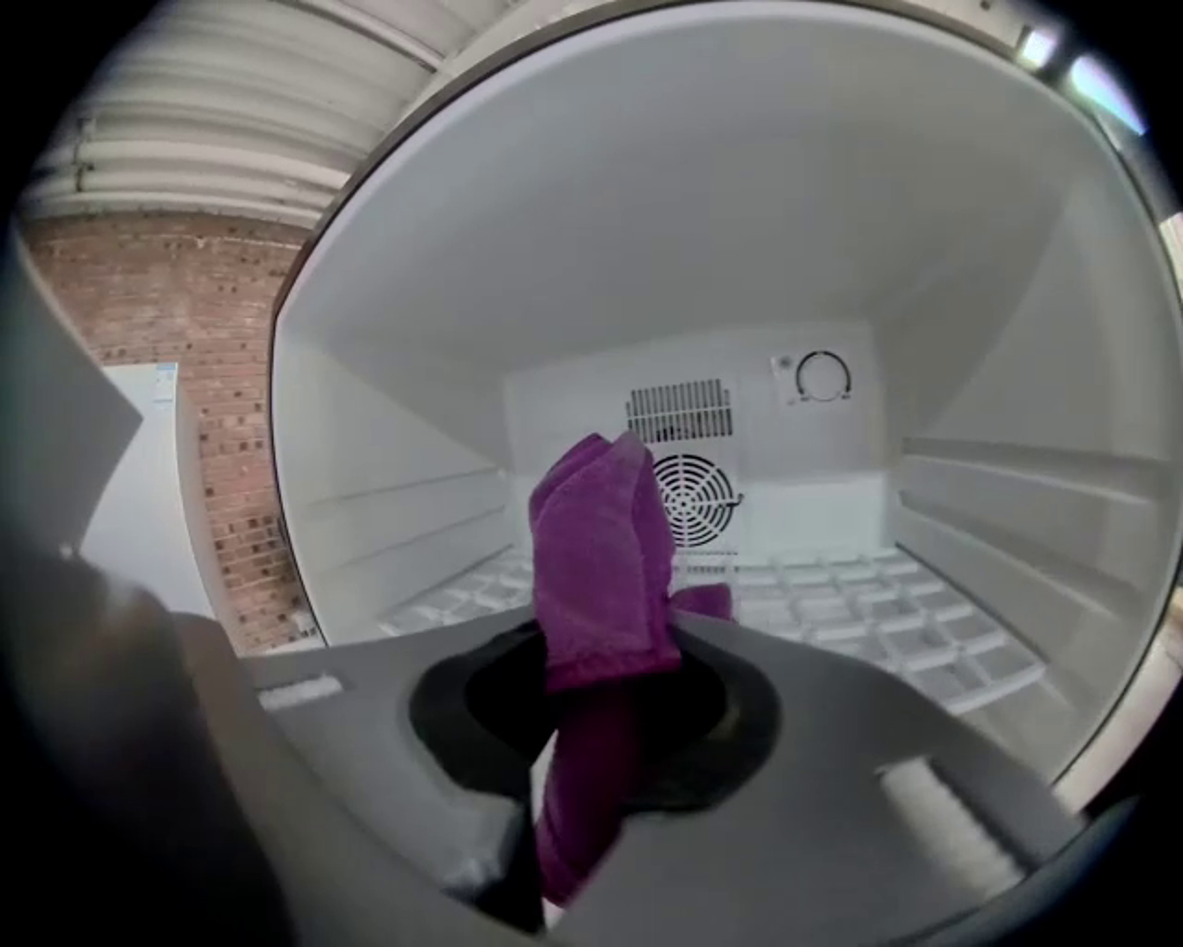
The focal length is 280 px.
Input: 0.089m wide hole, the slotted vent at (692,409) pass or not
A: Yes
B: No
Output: A
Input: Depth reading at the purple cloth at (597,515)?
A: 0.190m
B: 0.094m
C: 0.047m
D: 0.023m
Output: B
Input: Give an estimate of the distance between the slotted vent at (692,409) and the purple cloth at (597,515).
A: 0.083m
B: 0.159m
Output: B
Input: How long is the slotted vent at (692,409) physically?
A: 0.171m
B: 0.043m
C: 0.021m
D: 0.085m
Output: D
